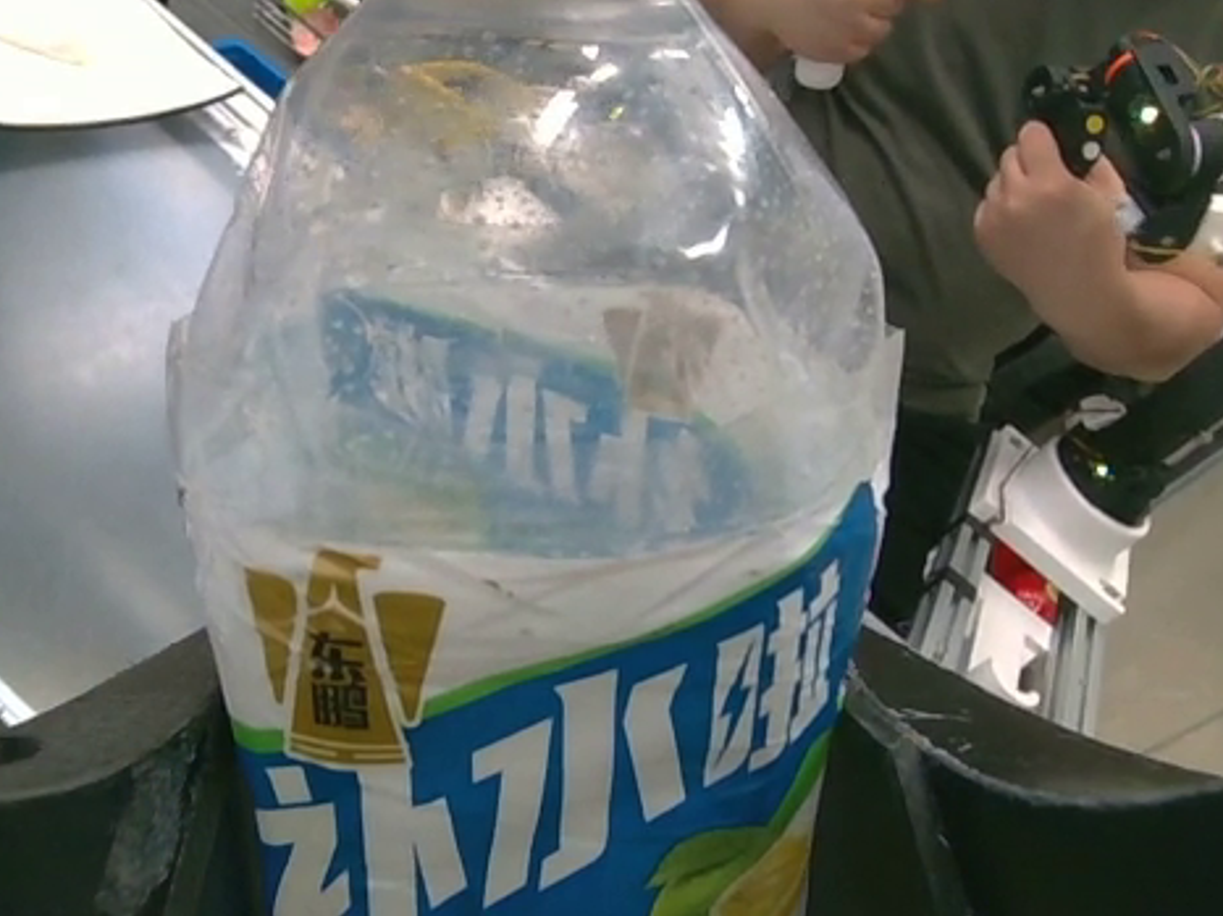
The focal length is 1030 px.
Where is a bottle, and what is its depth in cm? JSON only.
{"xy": [534, 374], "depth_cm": 8.2}
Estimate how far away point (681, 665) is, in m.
0.08
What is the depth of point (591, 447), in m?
0.08
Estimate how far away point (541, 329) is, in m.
0.08
